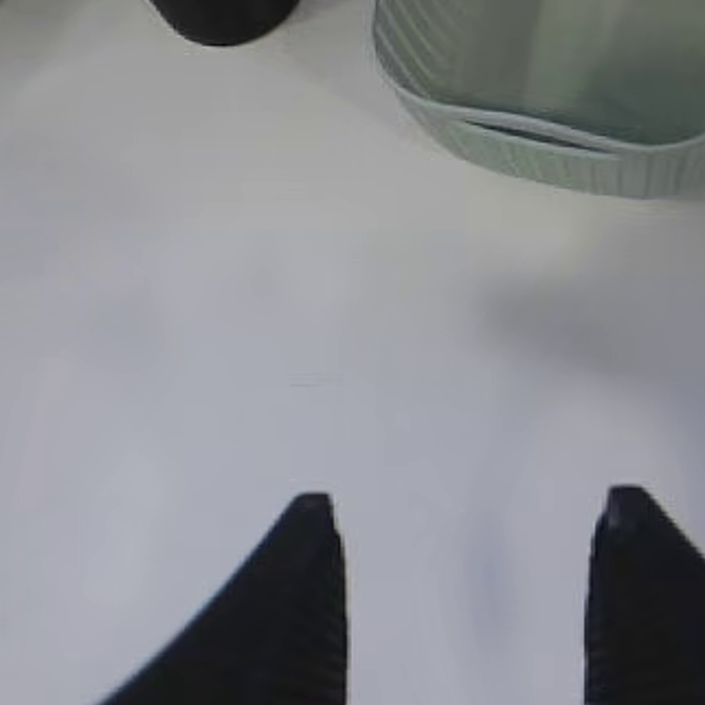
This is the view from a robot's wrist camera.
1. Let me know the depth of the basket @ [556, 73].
49.2 centimeters.
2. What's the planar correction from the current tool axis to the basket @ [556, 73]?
5.2 centimeters right, 3.8 centimeters down.
